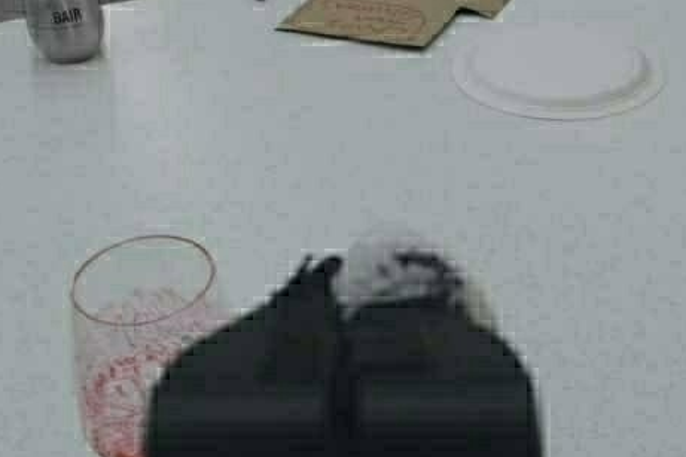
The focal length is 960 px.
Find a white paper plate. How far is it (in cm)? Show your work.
Location: (551, 72)
Opposite edges: (454, 72), (661, 72)
Size in the image = 661 - 454 = 207 px
Actual size ≈ 20.9 cm
Distance = focal length · actual size / size in the image = 960 · 20.9 / 207 = 96.9 cm
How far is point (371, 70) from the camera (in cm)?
100.1
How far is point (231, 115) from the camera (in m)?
0.936
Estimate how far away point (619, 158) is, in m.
0.844
